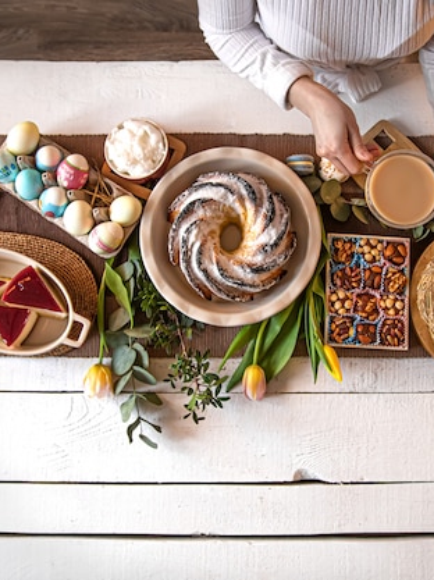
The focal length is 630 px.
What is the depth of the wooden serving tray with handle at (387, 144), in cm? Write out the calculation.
Endpoints: (352, 177), (412, 140)
Physical size: about 14.0 cm
Size in the image = sqrt((412 - 352)^2 + (177 - 140)^2) = 70 px
Depth = focal length * physical size / size in the image = 630 * 14.0 / 70 = 126.0 cm
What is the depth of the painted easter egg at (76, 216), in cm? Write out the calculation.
Endpoints: (78, 199), (78, 236)
Physical size: about 6.9 cm
Size in the image = 236 - 199 = 37 px
Depth = focal length * physical size / size in the image = 630 * 6.9 / 37 = 117.5 cm
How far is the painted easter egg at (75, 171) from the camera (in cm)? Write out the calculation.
Endpoints: (73, 153), (73, 189)
Physical size: about 6.7 cm
Size in the image = 189 - 153 = 36 px
Depth = focal length * physical size / size in the image = 630 * 6.7 / 36 = 117.2 cm
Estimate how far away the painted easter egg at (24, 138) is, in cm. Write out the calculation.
Endpoints: (4, 140), (40, 140)
Physical size: about 6.6 cm
Size in the image = 40 - 4 = 36 px
Depth = focal length * physical size / size in the image = 630 * 6.6 / 36 = 115.5 cm
